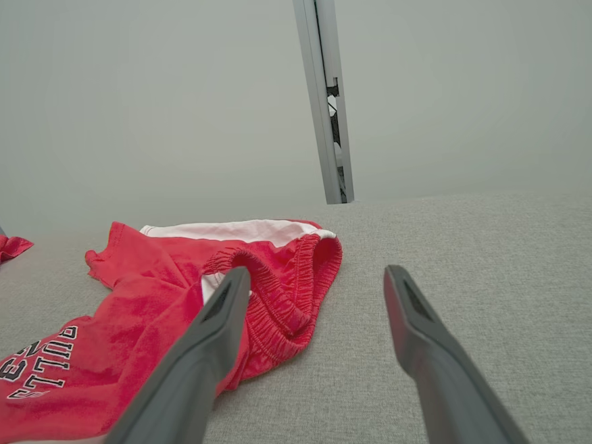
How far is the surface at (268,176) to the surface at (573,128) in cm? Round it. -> About 63 cm
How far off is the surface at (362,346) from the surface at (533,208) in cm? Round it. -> About 29 cm
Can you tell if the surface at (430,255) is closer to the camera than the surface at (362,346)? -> No
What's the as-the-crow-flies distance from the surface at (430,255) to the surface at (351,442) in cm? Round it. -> About 19 cm
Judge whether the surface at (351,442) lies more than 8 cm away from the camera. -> Yes
